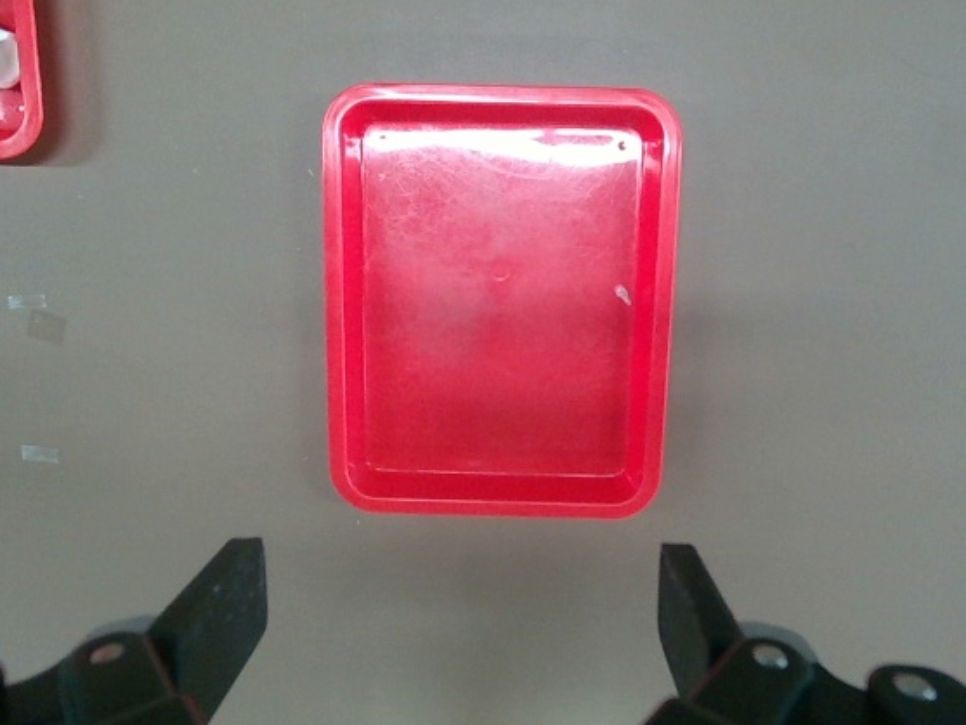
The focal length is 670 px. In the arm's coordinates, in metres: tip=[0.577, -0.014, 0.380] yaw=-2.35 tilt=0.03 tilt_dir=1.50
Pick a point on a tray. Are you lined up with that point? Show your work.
Tray: at (500, 217)
Spot straight below the gripper: (506, 325)
Error right in the picture ~ -0.004 m
Error up in the picture ~ 0.086 m
Picture right, in the arm's axes = (cos(yaw), sin(yaw)) = (cos(-2.35), sin(-2.35)) = (-0.703, -0.711)
Picture up, in the arm's axes = (-sin(yaw), cos(yaw)) = (0.711, -0.703)
Move = error right * picture right + error up * picture up = -0.004 * (-0.703, -0.711) + 0.086 * (0.711, -0.703) = (0.064, -0.058) m
Goal = tip + move = (0.577, -0.014) + (0.064, -0.058) = (0.641, -0.072) m
Distance to move = sqrt(0.064**2 + (-0.058)**2) = 0.086 m
Lined up (within 0.02 m)? 0.086 >= 0.02, so no
